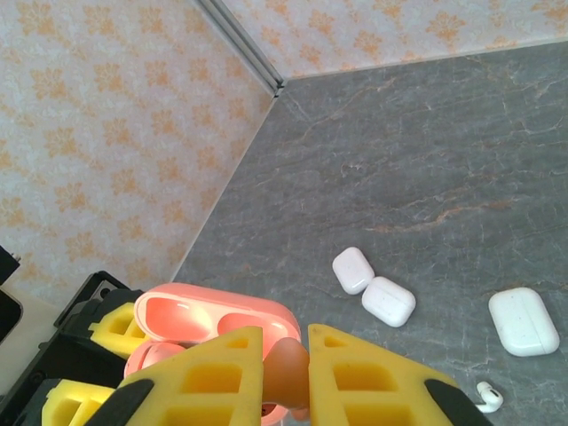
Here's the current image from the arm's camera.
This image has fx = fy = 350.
Distance of the white earbud @ (485, 395) from the lens, in centimetres? Format: JSON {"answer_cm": 30.7}
Hey, which is nearer the camera, the surface at (67, 365) or the surface at (494, 51)? Format: JSON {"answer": "surface at (67, 365)"}
Which is at less depth: the surface at (332, 342) or the surface at (394, 191)? Format: JSON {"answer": "surface at (332, 342)"}
Distance, the surface at (67, 365) to the white earbud @ (485, 395), in centimetres? Format: JSON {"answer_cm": 33.0}
Give me the range from the camera to the surface at (382, 233). I need it in centimetres. Format: JSON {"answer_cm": 46.3}
